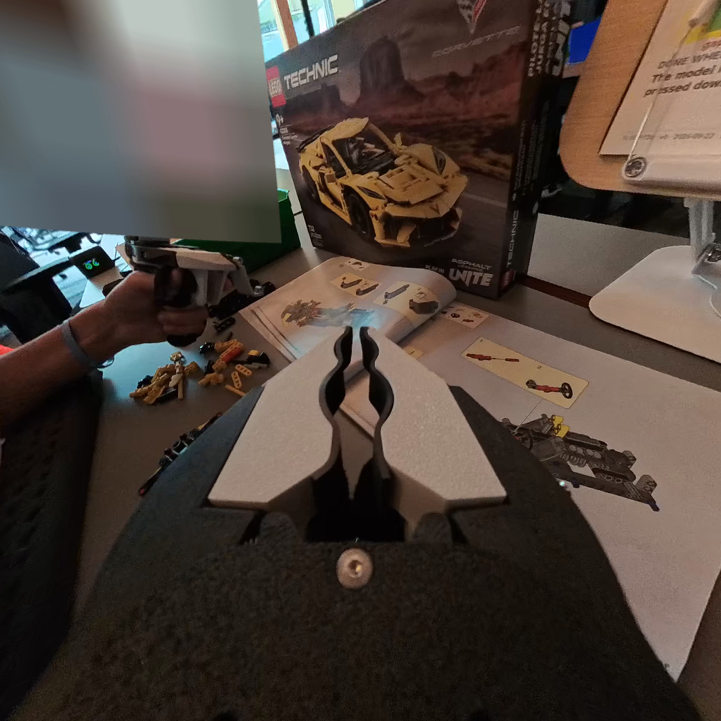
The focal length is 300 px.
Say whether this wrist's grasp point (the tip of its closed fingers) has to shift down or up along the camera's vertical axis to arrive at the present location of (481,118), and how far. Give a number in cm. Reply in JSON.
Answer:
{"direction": "up", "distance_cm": 18.9}

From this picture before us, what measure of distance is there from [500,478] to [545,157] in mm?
339

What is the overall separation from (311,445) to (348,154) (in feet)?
1.38

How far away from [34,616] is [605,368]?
452 mm

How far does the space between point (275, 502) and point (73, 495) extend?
33.1 cm

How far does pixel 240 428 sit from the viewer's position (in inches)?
3.18

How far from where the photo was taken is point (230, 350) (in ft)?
1.29

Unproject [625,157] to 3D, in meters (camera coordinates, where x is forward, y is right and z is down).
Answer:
(0.219, 0.192, -0.147)

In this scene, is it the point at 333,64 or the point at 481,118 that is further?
the point at 333,64

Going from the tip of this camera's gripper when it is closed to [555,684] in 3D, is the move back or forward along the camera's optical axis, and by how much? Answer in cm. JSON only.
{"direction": "back", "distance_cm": 11.4}

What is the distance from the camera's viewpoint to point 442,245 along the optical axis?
35.9cm

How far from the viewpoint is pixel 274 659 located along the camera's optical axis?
4.1 cm

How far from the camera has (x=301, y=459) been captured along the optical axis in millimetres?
73

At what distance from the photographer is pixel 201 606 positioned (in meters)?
0.04

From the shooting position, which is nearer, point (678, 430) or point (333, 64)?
point (678, 430)

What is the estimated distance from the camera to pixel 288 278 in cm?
52.1

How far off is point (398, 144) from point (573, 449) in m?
0.34

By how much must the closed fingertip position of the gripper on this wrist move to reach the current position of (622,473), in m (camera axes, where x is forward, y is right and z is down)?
(0.042, 0.169, 0.088)

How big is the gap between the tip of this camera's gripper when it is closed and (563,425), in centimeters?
18.0

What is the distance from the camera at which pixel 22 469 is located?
0.30 m

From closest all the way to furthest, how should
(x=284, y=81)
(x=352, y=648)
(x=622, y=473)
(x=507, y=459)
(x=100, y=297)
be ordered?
(x=352, y=648) → (x=507, y=459) → (x=622, y=473) → (x=284, y=81) → (x=100, y=297)

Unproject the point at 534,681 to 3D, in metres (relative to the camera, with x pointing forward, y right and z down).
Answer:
(0.039, 0.022, 0.041)

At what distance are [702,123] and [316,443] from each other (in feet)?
0.97

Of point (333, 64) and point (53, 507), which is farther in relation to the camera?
point (333, 64)

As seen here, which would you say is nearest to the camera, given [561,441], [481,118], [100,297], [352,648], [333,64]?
[352,648]

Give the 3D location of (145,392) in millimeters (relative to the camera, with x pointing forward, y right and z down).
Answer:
(375, -267, 40)

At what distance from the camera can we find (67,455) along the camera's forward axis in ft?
0.99
